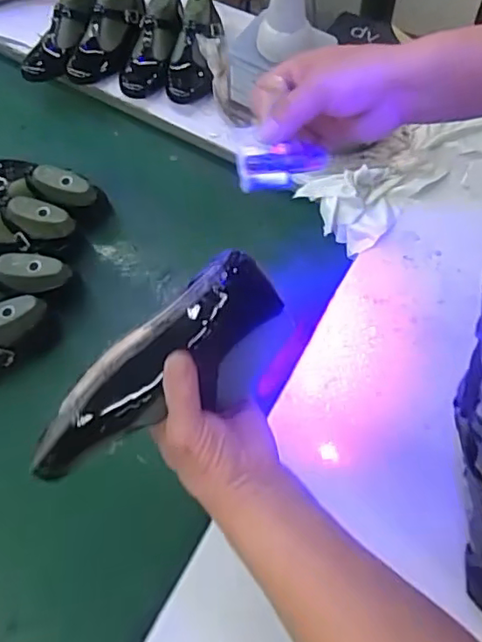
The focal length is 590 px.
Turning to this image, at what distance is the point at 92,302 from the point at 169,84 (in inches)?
12.64

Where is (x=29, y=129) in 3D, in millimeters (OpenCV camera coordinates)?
(-329, -300, 872)

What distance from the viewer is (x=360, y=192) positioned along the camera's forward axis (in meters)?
0.722

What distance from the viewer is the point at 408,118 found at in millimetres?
420

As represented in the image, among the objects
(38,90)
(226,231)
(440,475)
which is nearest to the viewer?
(440,475)

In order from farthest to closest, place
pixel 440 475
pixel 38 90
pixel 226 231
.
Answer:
pixel 38 90 > pixel 226 231 > pixel 440 475

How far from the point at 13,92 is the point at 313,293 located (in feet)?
1.966

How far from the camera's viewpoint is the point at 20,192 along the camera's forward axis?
0.762m

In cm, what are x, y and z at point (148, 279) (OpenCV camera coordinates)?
(-11.8, -6.3, 76.5)

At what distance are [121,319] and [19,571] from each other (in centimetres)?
26.6

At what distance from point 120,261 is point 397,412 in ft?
1.243

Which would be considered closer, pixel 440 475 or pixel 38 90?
pixel 440 475

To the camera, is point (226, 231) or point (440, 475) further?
point (226, 231)

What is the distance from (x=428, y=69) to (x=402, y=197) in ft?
1.160

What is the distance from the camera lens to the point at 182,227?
31.40 inches

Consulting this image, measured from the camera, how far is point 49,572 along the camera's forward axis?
687 mm

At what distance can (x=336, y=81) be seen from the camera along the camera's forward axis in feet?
1.293

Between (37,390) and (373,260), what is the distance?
426 millimetres

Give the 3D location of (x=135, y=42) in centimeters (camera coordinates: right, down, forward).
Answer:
(-15.8, -41.4, 80.2)

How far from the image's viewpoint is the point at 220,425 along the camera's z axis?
1.589 ft

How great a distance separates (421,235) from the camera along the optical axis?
722 millimetres

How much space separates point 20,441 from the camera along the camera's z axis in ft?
2.413
